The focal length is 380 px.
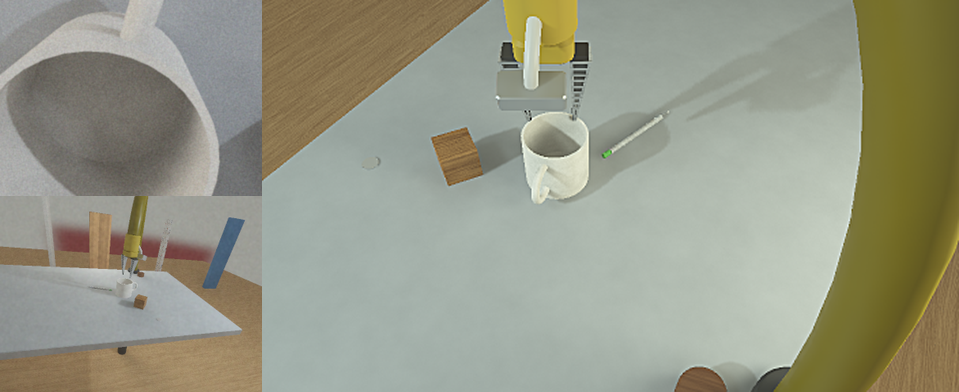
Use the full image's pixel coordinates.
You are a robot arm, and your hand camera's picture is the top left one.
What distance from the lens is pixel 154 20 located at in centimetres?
12.2

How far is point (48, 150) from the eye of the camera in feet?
0.63

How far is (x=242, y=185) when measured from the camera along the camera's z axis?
217mm

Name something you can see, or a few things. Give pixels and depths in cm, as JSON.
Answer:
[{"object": "mug", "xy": [98, 134], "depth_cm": 20.4}]

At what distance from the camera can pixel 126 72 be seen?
0.629 ft

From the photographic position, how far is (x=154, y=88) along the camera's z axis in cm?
19.4
